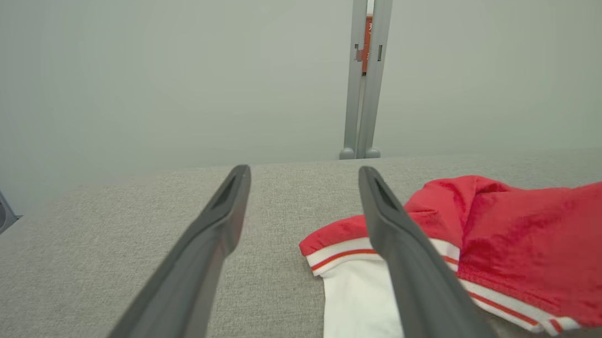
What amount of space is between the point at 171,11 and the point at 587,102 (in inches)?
41.99

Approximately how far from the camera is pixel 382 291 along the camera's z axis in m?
0.19

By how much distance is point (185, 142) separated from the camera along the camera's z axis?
68.0cm

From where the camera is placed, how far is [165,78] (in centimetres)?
59.6

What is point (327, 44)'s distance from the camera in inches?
23.24

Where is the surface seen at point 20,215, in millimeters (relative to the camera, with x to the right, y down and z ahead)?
(-829, 140, 745)

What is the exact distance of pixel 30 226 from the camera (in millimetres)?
301

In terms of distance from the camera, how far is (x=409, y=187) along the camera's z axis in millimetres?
339

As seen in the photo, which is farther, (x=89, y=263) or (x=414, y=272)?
(x=89, y=263)

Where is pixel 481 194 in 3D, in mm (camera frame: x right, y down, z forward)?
(162, 23, 243)

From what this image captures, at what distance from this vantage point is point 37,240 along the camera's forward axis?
27.6cm

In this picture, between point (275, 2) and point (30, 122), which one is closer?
point (275, 2)

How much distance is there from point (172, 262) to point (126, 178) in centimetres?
39.3

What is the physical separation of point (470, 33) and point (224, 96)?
1.904 ft

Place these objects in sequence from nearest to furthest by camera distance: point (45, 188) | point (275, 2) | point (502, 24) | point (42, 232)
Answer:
point (42, 232)
point (275, 2)
point (502, 24)
point (45, 188)

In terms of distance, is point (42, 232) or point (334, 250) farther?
point (42, 232)

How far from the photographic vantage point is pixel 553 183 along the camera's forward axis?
1.140ft

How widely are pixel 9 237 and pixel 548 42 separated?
41.18 inches

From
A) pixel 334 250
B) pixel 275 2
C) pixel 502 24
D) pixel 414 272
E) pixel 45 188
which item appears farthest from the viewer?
pixel 45 188

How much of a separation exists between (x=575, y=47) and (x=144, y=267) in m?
0.97

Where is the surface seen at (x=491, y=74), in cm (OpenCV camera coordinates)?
(45.9, -23.0, 64.1)

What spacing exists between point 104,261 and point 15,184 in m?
0.76

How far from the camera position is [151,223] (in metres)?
0.29
